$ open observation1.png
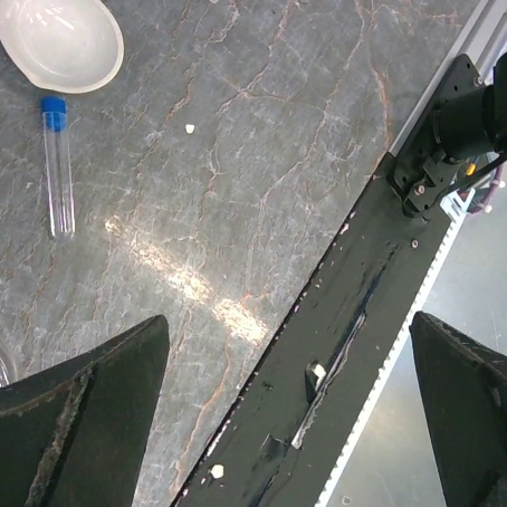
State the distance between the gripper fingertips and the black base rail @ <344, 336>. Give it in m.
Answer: 0.249 metres.
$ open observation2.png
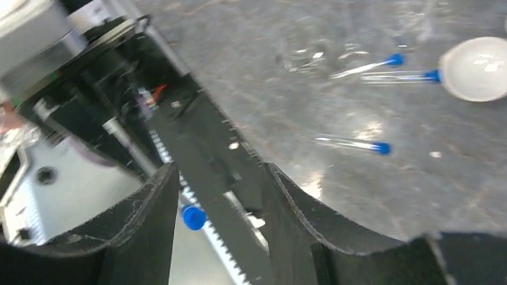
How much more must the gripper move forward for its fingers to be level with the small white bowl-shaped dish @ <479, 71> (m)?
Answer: 0.178 metres.
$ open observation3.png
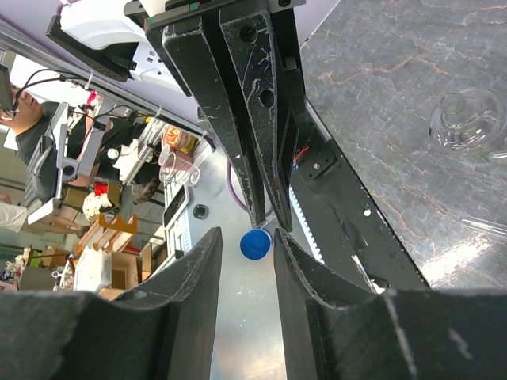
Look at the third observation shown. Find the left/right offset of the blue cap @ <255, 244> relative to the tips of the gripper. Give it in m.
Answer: Right by 0.003 metres.
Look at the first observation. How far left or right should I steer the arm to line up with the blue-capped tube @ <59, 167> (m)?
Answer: Left by 0.140 metres.
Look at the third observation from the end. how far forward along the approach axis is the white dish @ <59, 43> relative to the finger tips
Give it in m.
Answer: 0.184 metres.
